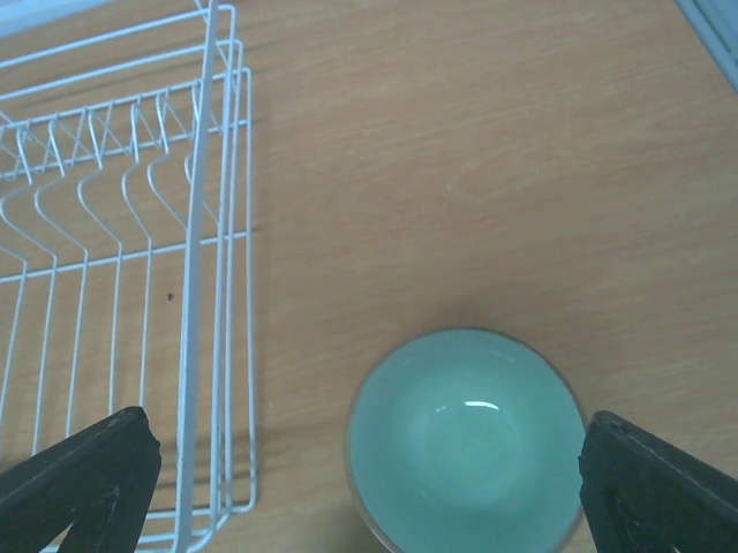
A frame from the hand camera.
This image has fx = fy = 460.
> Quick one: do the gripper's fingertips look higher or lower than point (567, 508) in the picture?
higher
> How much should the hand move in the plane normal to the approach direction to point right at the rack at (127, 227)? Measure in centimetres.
left: 21.2 cm, down: 6.4 cm
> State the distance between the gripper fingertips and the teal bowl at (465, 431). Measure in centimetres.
17.7 cm
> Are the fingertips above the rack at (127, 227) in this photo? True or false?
false
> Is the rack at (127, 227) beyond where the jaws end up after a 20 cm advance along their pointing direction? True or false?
true
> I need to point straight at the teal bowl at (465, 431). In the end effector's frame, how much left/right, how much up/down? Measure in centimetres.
right: 5.4 cm, down: 11.9 cm
